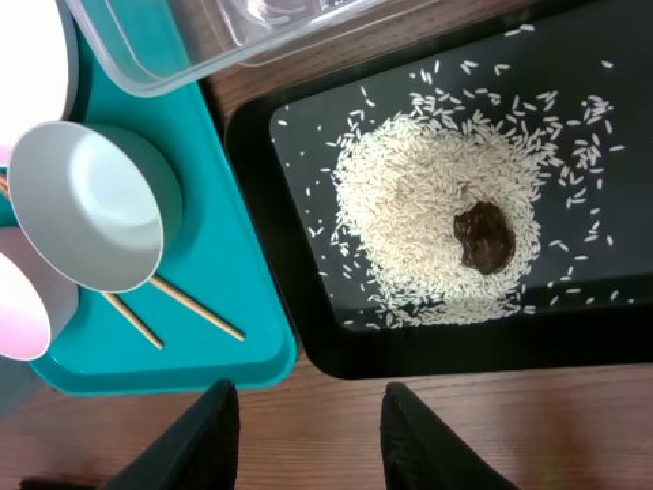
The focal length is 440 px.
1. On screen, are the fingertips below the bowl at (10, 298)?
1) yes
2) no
1
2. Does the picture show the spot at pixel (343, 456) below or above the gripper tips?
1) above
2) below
2
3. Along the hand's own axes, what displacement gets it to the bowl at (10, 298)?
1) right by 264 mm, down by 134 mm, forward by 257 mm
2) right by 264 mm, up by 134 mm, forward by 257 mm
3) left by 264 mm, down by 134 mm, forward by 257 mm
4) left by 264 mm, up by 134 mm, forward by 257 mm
3
